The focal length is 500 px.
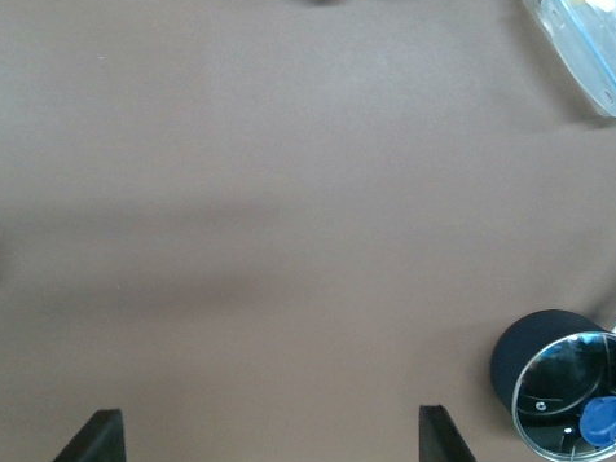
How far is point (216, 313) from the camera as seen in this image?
2.104 ft

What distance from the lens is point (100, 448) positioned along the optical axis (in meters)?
0.131

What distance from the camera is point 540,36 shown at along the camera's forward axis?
0.580m

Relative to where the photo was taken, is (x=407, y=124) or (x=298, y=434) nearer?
(x=407, y=124)

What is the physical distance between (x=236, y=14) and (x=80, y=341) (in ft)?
1.477

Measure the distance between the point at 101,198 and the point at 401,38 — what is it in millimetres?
406

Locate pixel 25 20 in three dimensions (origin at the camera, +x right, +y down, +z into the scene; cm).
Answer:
(-32.3, -24.1, 56.7)

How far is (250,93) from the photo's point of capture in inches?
23.14

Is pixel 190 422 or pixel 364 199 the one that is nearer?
pixel 364 199

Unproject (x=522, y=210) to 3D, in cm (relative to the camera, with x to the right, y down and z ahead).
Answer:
(26.6, -2.6, 62.1)

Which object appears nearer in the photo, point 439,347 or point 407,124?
point 407,124

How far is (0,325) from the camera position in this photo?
2.099 ft

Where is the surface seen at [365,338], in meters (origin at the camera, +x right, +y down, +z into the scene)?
(0.075, 0.140, 0.652)

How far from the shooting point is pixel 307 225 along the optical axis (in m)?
0.620

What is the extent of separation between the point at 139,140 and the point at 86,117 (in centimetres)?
6.7

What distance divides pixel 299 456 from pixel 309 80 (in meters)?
0.495

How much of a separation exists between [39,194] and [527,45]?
23.98 inches

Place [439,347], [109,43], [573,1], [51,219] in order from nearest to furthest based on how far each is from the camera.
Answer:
[573,1] → [109,43] → [51,219] → [439,347]

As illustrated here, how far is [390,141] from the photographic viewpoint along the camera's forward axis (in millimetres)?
601

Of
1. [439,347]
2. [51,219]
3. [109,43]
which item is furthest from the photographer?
[439,347]

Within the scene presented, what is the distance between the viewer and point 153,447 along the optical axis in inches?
26.69

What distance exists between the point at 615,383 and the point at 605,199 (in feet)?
0.746

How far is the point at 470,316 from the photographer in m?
0.647
